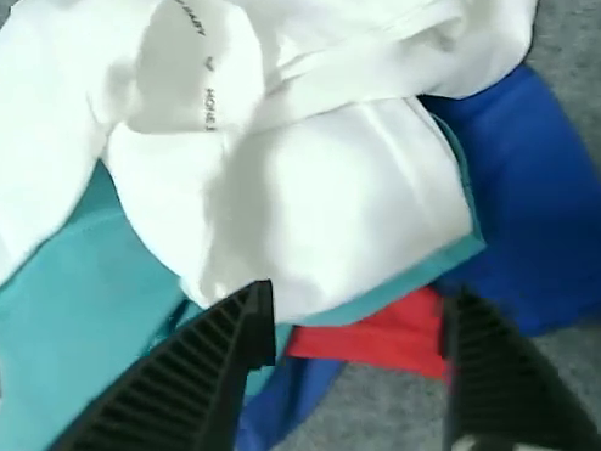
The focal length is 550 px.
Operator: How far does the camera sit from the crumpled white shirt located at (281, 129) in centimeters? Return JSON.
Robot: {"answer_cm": 20}
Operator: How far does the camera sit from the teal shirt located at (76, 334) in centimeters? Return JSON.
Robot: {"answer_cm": 20}
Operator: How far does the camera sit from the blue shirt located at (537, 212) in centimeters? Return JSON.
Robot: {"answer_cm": 23}
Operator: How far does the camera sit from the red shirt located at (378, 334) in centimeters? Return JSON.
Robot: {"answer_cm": 22}
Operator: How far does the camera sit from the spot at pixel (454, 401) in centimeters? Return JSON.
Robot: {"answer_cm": 9}
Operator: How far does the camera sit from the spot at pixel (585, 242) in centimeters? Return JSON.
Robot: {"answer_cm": 22}
